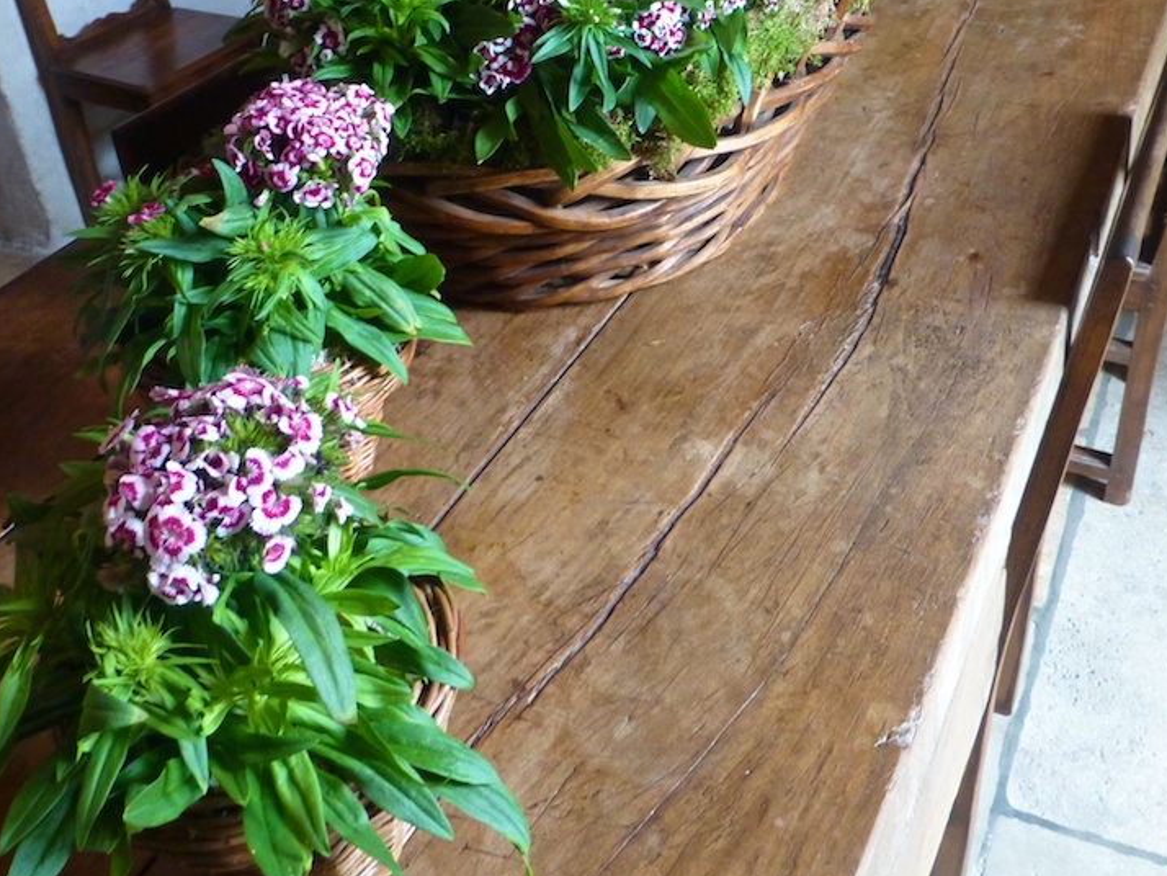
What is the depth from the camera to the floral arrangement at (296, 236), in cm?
94.5
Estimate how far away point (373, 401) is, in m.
0.975
